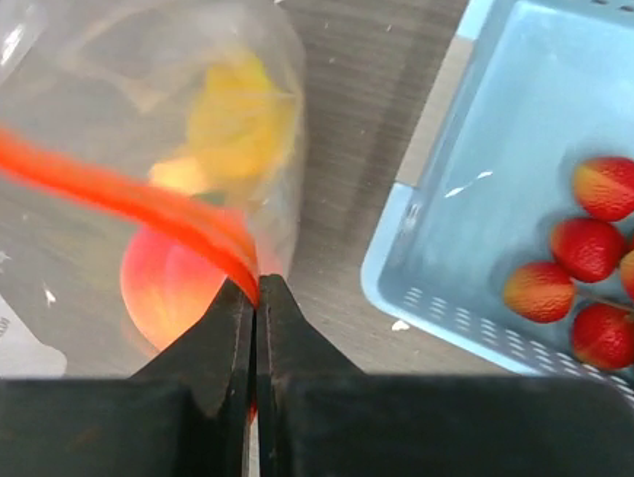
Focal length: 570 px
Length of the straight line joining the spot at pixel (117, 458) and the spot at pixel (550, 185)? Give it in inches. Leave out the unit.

14.4

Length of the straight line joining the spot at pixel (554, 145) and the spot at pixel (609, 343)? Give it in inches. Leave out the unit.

4.7

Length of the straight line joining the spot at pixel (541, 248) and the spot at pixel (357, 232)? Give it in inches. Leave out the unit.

4.5

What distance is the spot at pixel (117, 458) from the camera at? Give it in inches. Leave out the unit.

1.2

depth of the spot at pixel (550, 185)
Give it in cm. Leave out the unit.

36.0

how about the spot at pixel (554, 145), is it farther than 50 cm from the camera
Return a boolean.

false

